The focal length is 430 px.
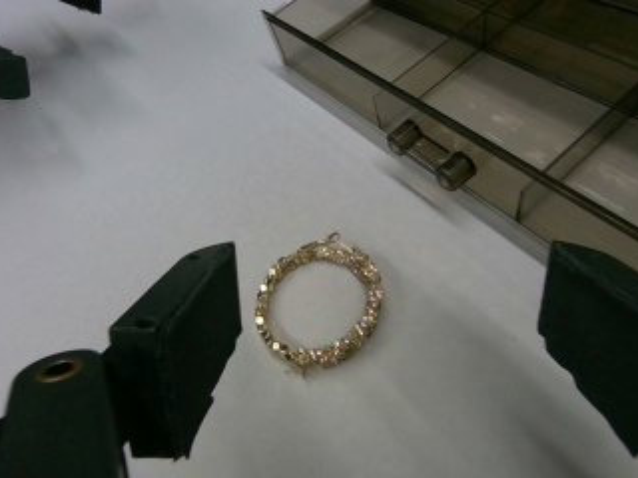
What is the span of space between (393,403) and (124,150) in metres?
0.181

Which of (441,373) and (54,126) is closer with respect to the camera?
(441,373)

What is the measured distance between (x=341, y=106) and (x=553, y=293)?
144mm

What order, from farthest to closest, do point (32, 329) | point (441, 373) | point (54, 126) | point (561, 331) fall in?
1. point (54, 126)
2. point (32, 329)
3. point (441, 373)
4. point (561, 331)

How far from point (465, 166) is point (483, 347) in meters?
0.059

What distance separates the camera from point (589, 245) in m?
0.122

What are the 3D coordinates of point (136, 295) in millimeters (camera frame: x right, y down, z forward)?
(-70, 22, 173)

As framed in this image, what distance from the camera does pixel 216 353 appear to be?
81 millimetres

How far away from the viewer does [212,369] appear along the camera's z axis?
0.079m

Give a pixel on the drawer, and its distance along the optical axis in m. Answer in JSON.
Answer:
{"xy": [569, 150], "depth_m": 0.136}

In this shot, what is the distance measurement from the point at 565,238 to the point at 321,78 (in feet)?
0.419

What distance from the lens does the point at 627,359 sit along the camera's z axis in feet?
0.213

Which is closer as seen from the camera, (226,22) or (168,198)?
(168,198)

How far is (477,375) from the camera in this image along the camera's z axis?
0.123m

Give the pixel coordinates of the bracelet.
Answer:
(319, 303)

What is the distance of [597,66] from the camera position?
15.5 cm

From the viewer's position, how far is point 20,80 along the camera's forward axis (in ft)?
0.684

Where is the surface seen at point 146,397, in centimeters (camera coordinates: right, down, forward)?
(-2.5, 2.3, 6.5)

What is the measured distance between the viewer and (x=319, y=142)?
193 millimetres
